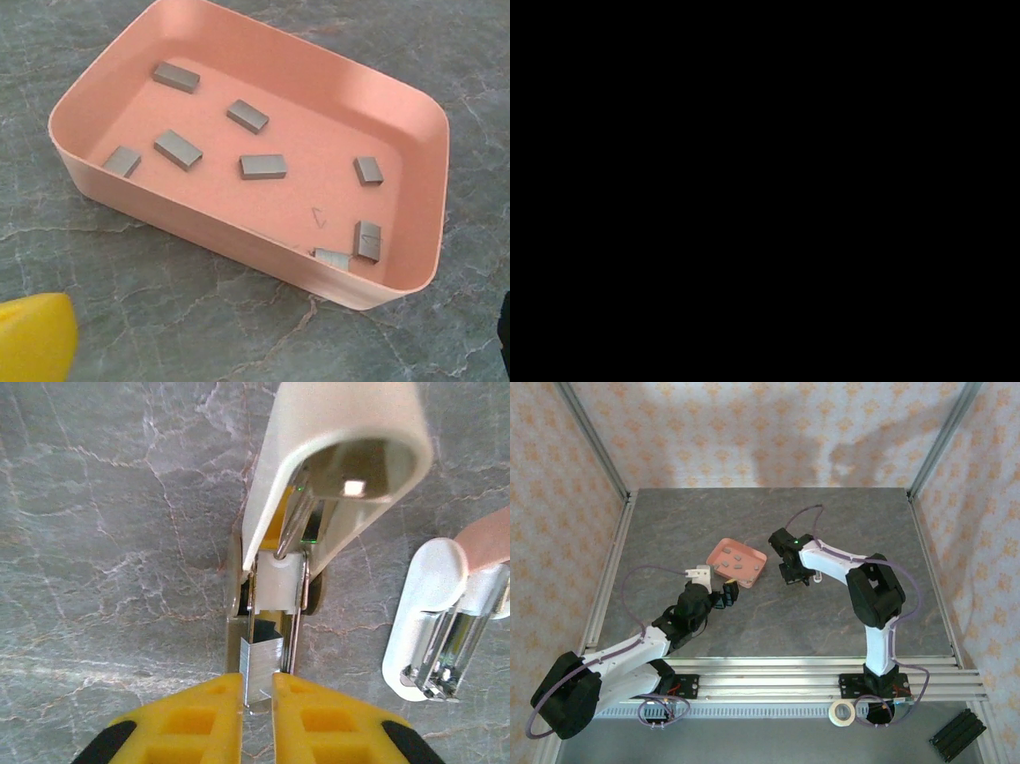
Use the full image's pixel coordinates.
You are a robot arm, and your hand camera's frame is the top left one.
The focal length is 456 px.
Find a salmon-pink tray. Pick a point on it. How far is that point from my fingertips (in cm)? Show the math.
Where the fingertips would meet: pixel (285, 315), depth ≈ 9.4 cm
Salmon-pink tray: pixel (206, 216), depth ≈ 18.4 cm
Forward = object depth - fingertip depth = 18.4 - 9.4 = 9.0 cm
Right of the fingertips ≈ -3.1 cm
Down from the fingertips ≈ -0.7 cm
Total distance = √(forward² + right² + down²) = √(9.0² + (-3.1)² + (-0.7)²) = 9.5 cm
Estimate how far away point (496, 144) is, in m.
0.326
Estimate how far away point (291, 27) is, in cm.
34.8
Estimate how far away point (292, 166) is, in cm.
26.3
